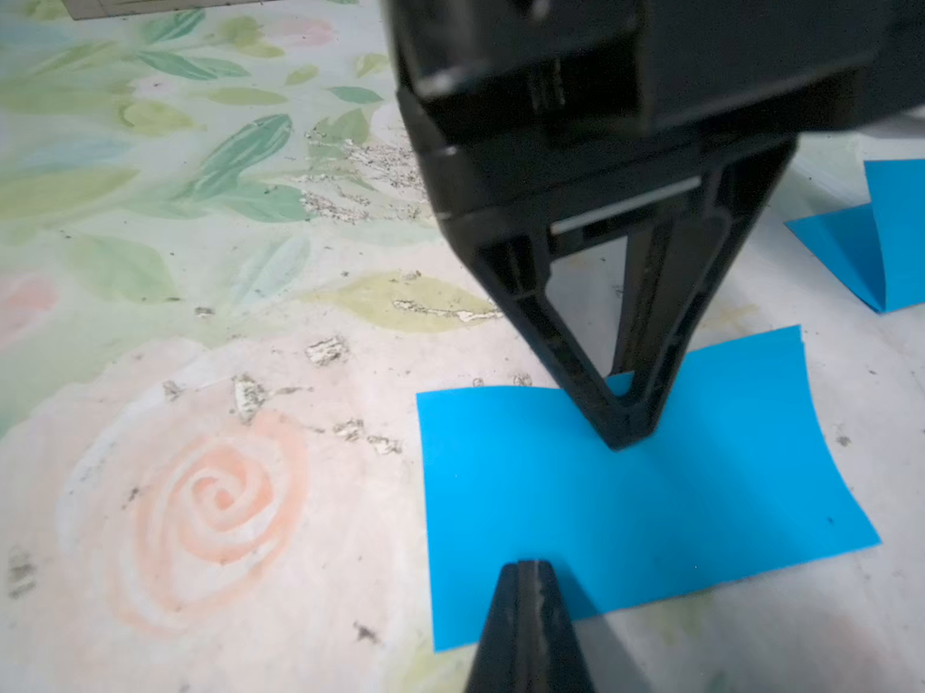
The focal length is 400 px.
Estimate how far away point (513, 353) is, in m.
0.137
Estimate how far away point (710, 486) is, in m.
0.119
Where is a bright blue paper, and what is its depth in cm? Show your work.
Location: (723, 501)
Endpoints: (427, 522), (819, 432)
Span in pixels = √((819 - 427)² + (522 - 432)²) = 402 px
Physical span ≈ 12.4 cm
Distance = focal length × physical span / span in pixels = 400 × 12.4 / 402 = 12.3 cm
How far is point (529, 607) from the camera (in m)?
0.079
